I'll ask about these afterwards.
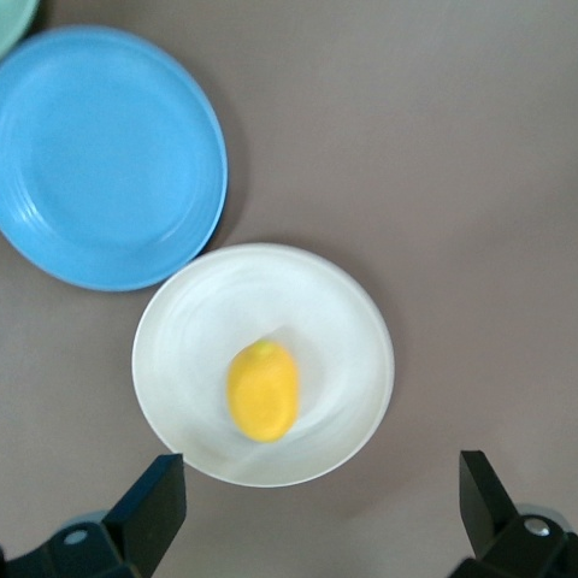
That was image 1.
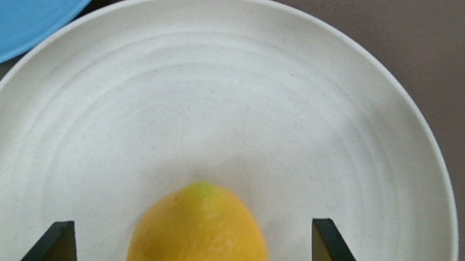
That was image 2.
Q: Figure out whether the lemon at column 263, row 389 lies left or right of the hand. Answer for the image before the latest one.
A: left
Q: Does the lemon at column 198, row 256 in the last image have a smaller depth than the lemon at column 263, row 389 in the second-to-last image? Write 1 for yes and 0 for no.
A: 1
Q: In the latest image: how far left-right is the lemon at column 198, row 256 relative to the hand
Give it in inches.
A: 0.1 to the right
